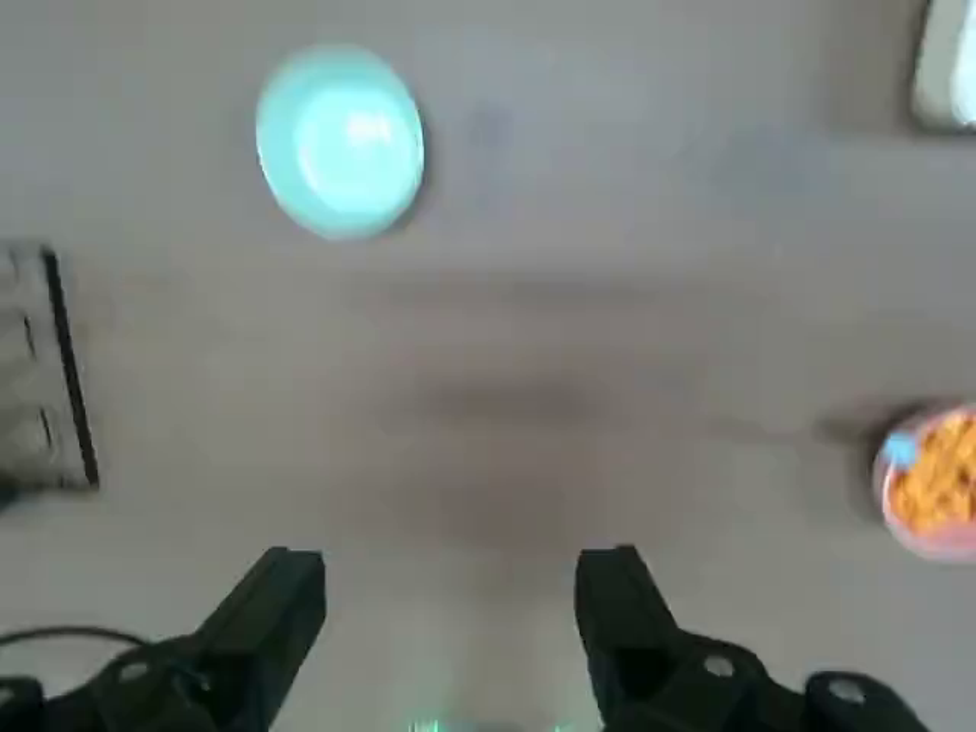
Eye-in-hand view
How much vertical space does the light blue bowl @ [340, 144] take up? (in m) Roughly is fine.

0.04

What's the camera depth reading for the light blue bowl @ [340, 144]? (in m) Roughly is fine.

0.46

